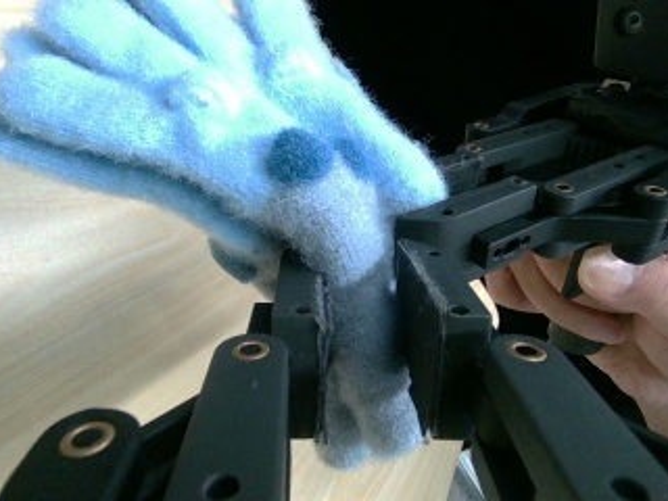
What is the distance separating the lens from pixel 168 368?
0.196 m

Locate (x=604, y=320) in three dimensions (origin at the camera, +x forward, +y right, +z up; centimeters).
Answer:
(17.6, 10.4, -2.7)

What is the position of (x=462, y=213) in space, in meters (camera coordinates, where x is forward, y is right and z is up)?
(0.103, 0.029, 0.008)

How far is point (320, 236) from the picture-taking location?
0.281 ft

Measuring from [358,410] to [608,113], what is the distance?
0.134 metres

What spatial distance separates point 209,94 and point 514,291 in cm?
15.7

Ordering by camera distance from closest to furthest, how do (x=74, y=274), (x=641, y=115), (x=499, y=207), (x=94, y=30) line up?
1. (x=94, y=30)
2. (x=499, y=207)
3. (x=641, y=115)
4. (x=74, y=274)

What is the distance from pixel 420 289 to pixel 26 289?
15.9 centimetres

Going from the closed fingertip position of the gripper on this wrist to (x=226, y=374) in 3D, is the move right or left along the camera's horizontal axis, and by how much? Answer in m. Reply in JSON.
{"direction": "left", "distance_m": 0.020}

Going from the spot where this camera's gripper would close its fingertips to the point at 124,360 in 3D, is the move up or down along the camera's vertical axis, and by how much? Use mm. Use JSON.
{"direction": "down", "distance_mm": 38}

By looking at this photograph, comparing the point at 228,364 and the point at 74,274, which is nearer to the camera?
the point at 228,364

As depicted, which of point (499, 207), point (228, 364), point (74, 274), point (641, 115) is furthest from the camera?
point (74, 274)

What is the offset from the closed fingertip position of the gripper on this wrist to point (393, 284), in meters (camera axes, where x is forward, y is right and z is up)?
(-0.018, 0.006, 0.000)

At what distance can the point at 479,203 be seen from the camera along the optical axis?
109mm

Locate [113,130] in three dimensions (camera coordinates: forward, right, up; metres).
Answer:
(0.076, -0.038, 0.020)

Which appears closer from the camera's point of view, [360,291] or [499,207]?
[360,291]

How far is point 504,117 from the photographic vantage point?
0.173 m

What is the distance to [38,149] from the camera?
0.261ft

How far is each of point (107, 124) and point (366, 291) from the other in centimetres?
5.5

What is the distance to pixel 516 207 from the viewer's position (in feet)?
0.406

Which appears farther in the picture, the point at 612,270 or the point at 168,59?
the point at 612,270

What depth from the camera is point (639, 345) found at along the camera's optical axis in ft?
0.590

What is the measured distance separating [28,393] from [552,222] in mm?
177

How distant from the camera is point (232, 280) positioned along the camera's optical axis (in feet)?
0.808

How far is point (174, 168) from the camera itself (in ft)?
0.261

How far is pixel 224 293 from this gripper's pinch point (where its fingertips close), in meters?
0.141
